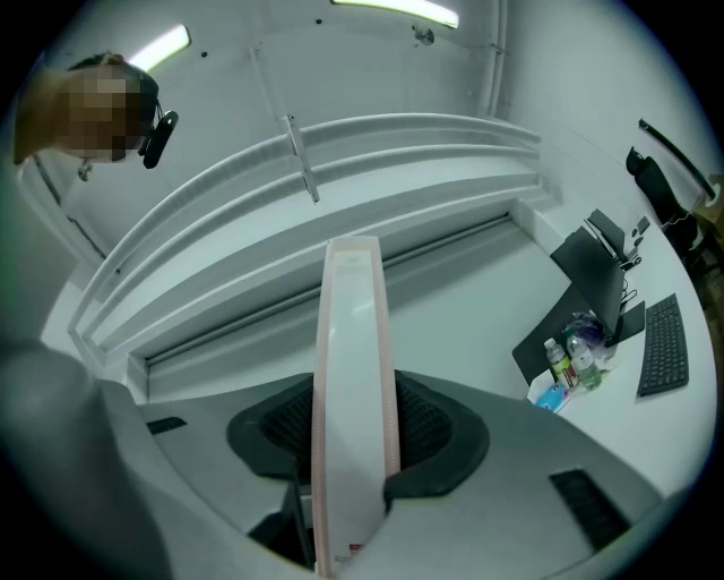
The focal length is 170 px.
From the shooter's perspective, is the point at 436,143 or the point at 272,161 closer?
the point at 272,161

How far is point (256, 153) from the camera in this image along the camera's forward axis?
539mm

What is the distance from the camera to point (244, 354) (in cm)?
84.4

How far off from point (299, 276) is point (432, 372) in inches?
32.85

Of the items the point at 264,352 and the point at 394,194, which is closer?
the point at 264,352

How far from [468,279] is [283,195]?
114.6 cm

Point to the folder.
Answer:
[353, 373]

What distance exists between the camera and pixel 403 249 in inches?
42.32

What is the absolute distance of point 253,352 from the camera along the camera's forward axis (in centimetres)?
84.5

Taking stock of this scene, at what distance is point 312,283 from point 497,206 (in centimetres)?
157.6

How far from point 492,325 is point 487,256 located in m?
0.527

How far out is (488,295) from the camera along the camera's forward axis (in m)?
0.886

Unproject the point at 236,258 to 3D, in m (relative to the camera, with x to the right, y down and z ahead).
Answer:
(-0.713, -0.165, 0.859)

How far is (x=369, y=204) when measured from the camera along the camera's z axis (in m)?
0.960

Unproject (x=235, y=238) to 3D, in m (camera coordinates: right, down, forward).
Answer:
(-0.666, -0.263, 0.781)

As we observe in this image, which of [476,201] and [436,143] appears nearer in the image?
[436,143]

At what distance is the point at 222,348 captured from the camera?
867 mm

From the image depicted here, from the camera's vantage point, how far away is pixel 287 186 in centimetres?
71.0
